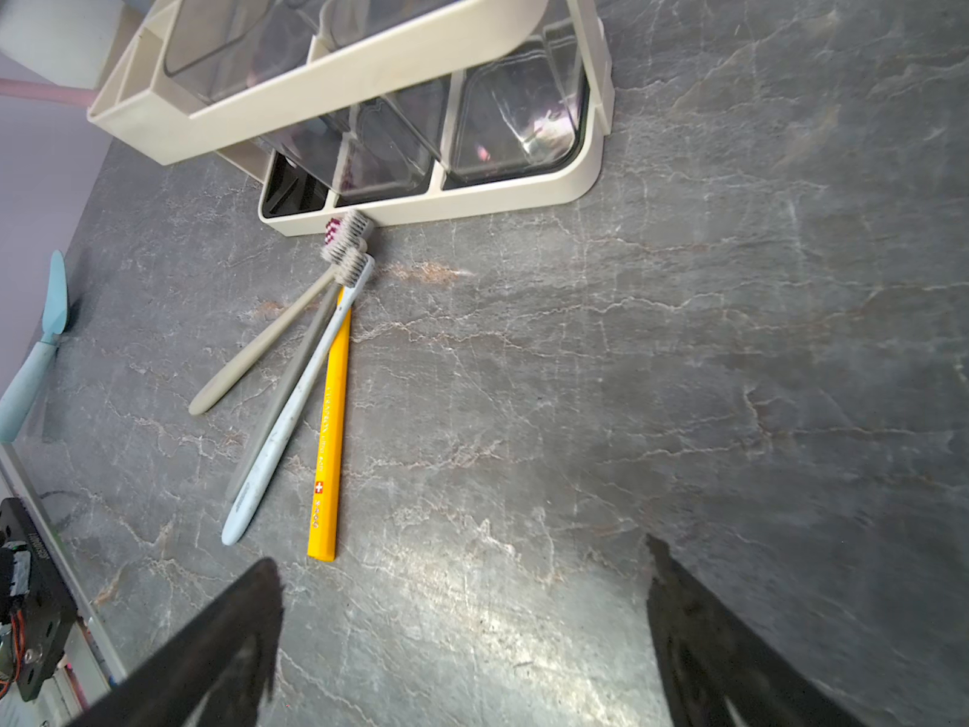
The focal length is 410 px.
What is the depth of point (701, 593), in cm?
8.6
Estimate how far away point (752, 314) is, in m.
0.148
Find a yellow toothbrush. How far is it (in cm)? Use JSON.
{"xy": [327, 480], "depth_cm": 21.5}
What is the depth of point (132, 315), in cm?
38.5
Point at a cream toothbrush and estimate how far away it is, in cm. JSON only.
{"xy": [359, 263], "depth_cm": 22.4}
